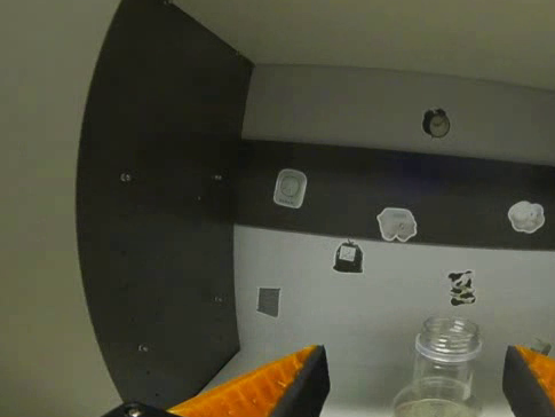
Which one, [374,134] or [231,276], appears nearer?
[374,134]

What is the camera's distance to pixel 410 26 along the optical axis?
0.255 m

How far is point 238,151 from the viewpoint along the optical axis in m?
0.448

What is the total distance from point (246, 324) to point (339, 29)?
0.407 m

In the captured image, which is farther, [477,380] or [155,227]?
[477,380]

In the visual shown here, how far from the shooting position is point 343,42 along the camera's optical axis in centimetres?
32.1

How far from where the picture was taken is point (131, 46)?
0.750 feet

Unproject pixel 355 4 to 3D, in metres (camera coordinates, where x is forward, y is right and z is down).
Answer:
(0.233, 0.045, -0.174)

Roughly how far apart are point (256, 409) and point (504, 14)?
0.979 ft

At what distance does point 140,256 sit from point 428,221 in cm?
29.9

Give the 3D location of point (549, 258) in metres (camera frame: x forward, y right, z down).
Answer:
(0.333, 0.307, 0.073)

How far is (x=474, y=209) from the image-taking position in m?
0.360

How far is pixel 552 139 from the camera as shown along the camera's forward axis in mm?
324

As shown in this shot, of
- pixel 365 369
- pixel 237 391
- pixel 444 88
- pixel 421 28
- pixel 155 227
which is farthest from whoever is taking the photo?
pixel 365 369

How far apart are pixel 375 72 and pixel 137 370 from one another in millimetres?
423

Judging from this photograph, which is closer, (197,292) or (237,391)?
(237,391)

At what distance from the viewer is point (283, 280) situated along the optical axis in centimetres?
44.5

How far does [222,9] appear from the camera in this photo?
274 millimetres

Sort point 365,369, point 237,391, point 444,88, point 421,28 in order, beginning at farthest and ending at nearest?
point 365,369
point 444,88
point 421,28
point 237,391

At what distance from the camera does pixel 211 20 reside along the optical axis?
0.980 feet

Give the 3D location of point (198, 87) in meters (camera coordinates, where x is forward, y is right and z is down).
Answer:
(0.337, -0.085, -0.127)

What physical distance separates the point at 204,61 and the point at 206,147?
98 millimetres

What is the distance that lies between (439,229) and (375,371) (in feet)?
0.737
